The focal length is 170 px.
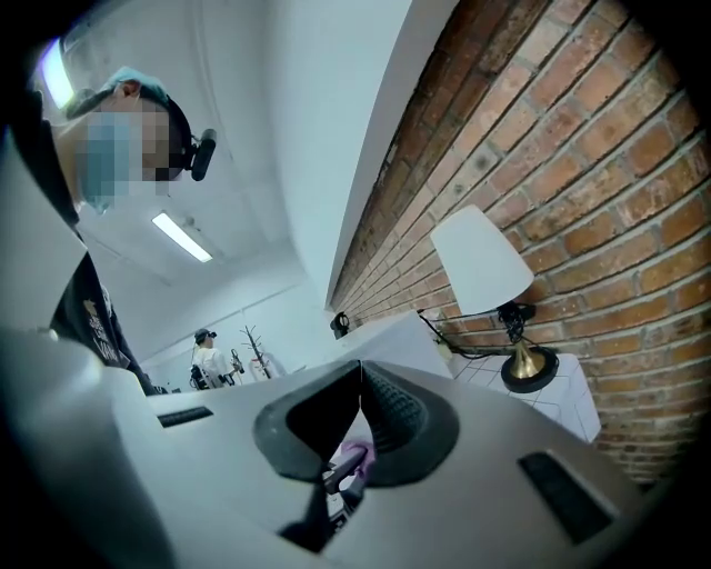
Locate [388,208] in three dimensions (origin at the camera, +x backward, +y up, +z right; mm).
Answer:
(-610, 271, 112)

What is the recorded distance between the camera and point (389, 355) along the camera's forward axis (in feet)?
1.13

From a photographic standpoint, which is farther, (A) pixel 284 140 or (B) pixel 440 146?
(A) pixel 284 140

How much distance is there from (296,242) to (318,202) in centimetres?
196.7

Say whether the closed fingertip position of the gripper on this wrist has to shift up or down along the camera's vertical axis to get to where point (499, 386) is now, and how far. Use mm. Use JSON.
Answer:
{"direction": "down", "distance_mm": 194}

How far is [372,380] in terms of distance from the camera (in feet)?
0.29

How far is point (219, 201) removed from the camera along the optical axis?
1753mm

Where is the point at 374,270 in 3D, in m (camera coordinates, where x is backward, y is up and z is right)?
(-0.933, 0.048, 0.090)

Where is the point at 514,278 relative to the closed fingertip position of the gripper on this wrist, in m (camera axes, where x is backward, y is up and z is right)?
(-0.103, 0.054, 0.254)

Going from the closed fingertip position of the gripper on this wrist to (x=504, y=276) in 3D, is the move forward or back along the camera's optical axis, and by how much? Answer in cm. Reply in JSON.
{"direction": "forward", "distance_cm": 11.0}

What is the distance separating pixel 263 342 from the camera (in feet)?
9.36

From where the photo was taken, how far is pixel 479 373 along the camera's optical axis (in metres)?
0.37

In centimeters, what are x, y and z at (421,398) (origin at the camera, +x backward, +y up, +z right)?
(-6.1, -5.2, 2.7)

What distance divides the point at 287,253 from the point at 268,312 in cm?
127.7

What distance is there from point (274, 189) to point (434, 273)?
243.9cm

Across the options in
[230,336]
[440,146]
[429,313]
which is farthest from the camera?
[230,336]

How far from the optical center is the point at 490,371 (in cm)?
34.3

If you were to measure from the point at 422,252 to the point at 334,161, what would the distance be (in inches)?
17.62

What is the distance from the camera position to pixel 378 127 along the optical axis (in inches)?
13.05

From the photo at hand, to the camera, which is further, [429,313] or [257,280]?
[257,280]

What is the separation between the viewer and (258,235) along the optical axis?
2791 millimetres

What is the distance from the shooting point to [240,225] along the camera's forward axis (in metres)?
2.35

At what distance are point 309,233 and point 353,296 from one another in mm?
688

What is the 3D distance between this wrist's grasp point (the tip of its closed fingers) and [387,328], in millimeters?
274

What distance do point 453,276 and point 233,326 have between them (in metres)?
3.75

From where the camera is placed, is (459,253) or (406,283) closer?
(459,253)

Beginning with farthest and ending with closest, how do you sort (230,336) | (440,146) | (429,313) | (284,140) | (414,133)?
1. (230,336)
2. (284,140)
3. (429,313)
4. (414,133)
5. (440,146)
